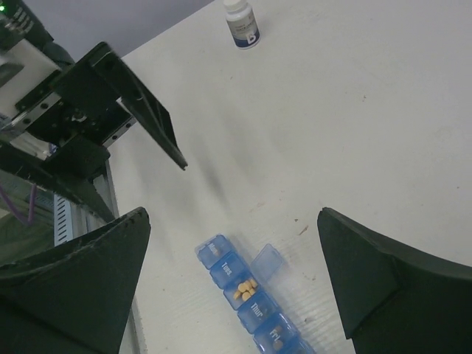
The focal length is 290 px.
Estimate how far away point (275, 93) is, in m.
0.473
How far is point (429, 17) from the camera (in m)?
0.444
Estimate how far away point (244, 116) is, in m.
0.469
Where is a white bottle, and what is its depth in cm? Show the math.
Location: (240, 15)
Edge pixels: (229, 26), (254, 18)
Size in pixels = √((254 − 229)² + (26 − 18)²) = 26 px
Real size ≈ 4.9 cm
Distance = focal length × real size / size in pixels = 290 × 4.9 / 26 = 54.7 cm
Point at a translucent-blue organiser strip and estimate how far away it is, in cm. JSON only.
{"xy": [276, 335], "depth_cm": 27.9}
